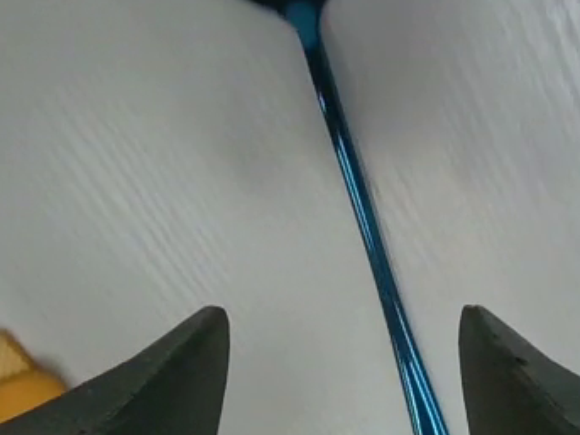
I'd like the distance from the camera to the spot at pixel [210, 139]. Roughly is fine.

~17 centimetres

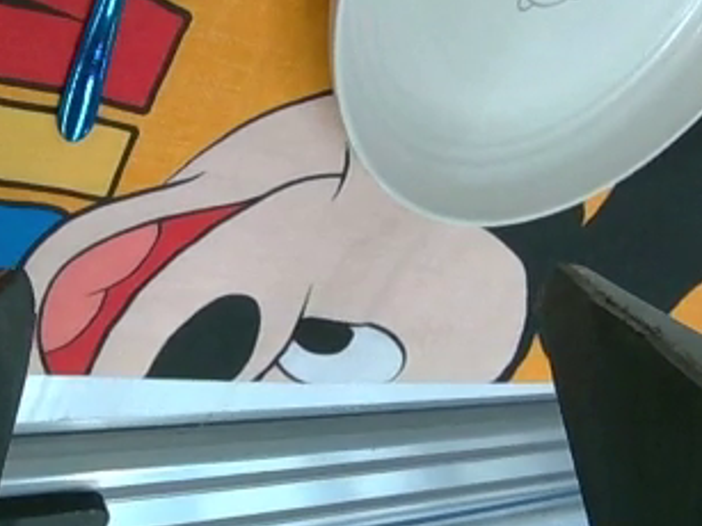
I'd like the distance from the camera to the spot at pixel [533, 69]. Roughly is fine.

~33 centimetres

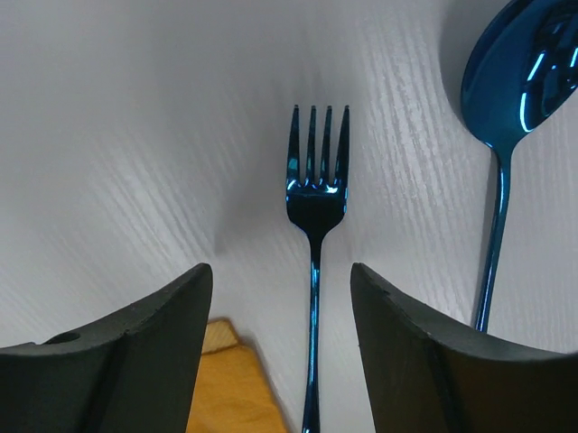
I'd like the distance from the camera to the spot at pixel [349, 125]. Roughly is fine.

~13 centimetres

